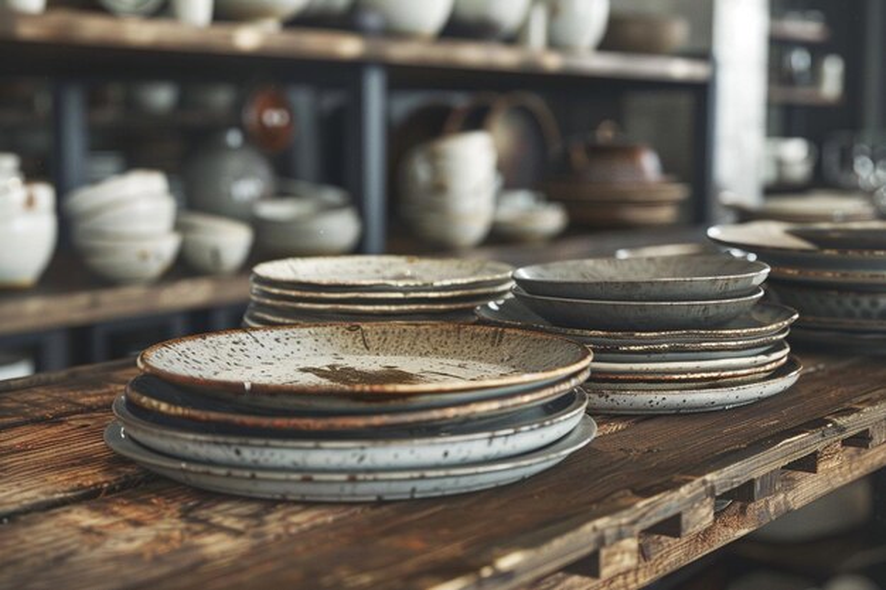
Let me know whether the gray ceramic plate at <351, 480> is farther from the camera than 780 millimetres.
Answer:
yes
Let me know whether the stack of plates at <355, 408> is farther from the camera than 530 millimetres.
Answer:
yes
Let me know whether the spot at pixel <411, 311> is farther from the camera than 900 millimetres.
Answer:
yes
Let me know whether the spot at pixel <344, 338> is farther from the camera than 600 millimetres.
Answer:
yes
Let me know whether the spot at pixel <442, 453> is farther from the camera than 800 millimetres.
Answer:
yes
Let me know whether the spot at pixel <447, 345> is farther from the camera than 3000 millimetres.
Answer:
no
